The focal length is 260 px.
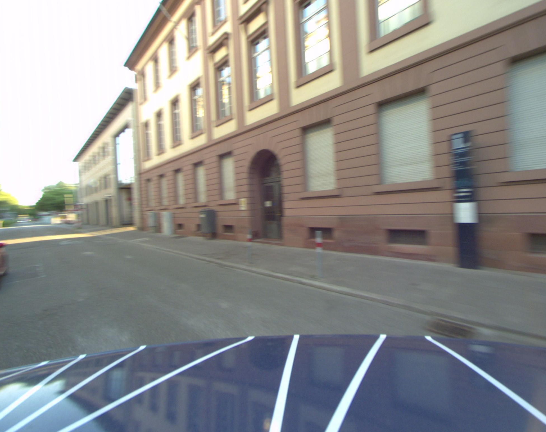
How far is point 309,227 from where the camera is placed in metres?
8.24

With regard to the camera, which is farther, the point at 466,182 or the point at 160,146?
the point at 160,146

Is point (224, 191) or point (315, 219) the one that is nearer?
point (315, 219)

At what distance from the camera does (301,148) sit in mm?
8493

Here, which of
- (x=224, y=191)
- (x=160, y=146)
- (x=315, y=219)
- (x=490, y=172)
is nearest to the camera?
(x=490, y=172)

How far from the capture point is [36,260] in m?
11.4

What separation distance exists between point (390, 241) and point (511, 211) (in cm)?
261

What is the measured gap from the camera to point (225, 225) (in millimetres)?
12269

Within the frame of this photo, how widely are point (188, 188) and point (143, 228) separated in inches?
352

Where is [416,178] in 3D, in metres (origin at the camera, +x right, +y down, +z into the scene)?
(3.50, -0.92, 5.89)

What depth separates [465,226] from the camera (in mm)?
4774

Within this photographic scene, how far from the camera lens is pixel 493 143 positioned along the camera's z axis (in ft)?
14.9

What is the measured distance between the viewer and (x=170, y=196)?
1703 cm

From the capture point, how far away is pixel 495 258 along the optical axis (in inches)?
182

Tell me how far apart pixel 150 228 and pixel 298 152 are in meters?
14.7

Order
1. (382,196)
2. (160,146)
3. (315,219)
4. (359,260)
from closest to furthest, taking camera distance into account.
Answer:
(382,196) < (359,260) < (315,219) < (160,146)

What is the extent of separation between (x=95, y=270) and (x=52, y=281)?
1.12 metres

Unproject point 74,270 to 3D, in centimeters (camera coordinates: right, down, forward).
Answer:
(-621, 169, 884)

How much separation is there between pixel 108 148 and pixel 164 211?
17429 mm

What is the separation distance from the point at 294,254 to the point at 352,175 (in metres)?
3.15

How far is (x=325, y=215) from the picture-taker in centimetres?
781

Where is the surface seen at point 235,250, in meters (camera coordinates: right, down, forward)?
(-1.38, 1.31, 10.21)

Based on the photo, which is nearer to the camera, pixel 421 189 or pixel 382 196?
pixel 421 189
